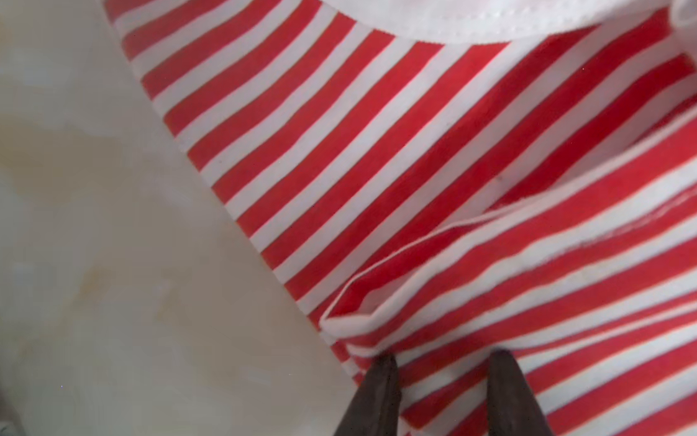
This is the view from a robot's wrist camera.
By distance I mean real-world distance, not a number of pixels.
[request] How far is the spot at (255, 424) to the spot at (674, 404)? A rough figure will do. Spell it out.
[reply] Eleven centimetres
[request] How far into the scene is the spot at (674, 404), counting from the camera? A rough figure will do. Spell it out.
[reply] Eight centimetres
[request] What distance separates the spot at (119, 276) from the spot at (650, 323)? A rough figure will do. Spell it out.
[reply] Fourteen centimetres
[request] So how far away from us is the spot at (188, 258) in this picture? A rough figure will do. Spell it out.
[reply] Thirteen centimetres
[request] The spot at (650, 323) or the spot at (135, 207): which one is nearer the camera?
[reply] The spot at (650, 323)
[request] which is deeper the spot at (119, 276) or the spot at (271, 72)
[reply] The spot at (119, 276)
